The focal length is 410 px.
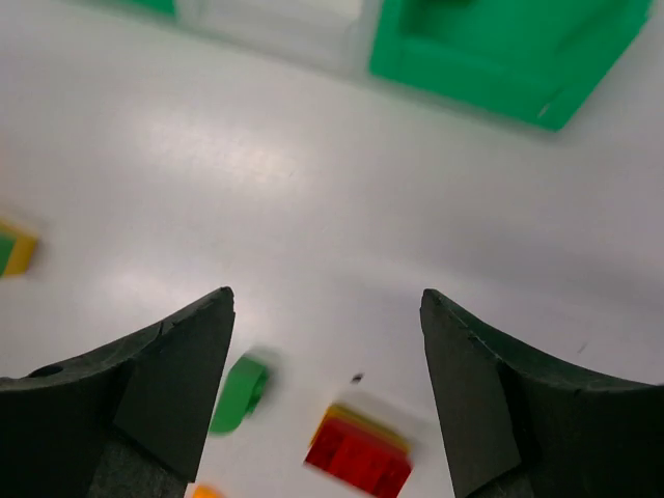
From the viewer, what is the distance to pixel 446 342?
0.111 metres

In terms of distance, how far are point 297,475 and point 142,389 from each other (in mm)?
262

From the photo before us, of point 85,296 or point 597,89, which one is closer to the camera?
point 597,89

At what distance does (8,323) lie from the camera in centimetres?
30.6

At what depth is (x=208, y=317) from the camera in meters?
0.121

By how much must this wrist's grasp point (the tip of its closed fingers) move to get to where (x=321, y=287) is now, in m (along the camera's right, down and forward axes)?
(-0.008, 0.011, 0.139)

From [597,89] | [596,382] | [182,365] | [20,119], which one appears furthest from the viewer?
[20,119]

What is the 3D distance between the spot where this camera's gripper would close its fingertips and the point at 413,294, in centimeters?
14.7

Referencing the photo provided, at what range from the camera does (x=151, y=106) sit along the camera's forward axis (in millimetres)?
283

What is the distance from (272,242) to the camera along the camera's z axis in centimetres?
28.7

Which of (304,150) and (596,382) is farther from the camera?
(304,150)

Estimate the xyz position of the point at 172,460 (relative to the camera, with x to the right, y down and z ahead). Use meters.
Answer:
(-0.040, 0.051, 0.096)

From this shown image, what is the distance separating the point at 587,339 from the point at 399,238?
14.8cm

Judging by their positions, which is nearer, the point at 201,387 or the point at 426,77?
the point at 201,387

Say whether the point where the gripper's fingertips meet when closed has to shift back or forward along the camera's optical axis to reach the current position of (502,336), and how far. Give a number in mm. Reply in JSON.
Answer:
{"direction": "back", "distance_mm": 52}

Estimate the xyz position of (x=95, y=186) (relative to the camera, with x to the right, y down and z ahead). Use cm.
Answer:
(-17.6, -4.4, 29.1)

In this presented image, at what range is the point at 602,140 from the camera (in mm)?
267

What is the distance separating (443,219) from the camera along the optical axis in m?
0.278

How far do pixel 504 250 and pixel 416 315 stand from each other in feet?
0.246

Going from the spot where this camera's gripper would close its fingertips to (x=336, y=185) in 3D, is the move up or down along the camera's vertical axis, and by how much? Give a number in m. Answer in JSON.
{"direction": "up", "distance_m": 0.061}

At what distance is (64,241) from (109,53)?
0.138 metres

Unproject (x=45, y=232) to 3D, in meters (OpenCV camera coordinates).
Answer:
(-0.218, -0.010, 0.297)

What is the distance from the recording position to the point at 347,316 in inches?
11.36

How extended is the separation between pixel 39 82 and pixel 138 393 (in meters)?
0.306

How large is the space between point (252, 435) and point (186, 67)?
0.268 metres

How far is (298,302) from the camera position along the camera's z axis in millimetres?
290

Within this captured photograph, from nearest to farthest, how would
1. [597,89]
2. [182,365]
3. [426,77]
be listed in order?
[182,365] → [426,77] → [597,89]
